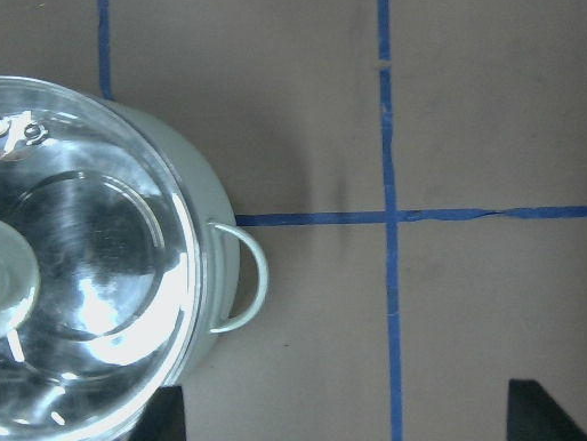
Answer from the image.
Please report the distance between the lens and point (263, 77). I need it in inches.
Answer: 17.9 inches
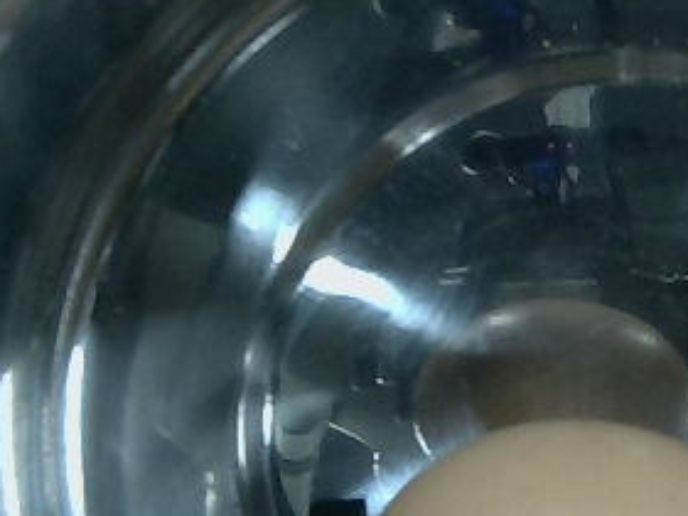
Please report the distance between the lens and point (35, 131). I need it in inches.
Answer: 5.8 inches
